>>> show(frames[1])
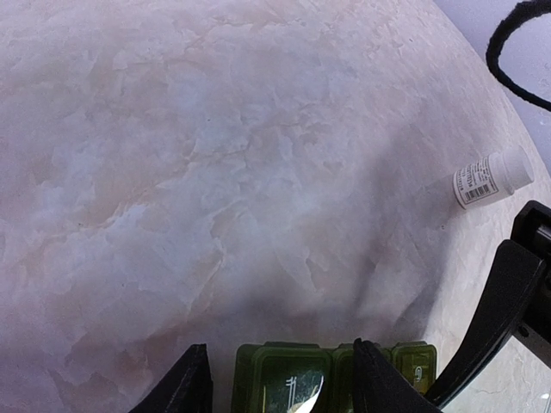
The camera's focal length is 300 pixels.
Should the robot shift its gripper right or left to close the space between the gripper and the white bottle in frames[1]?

Right

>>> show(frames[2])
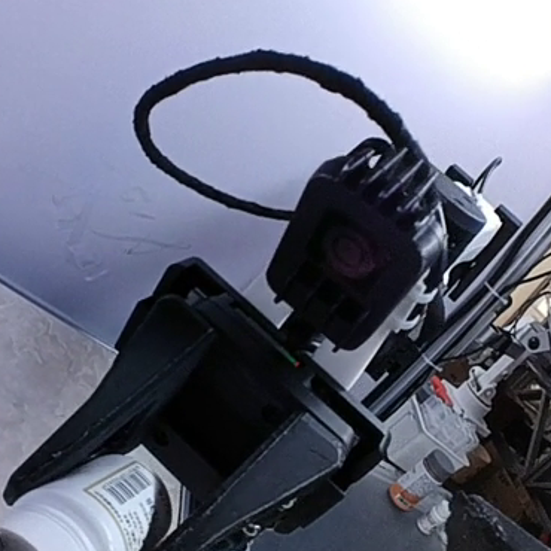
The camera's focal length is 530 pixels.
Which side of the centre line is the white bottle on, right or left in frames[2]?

Left

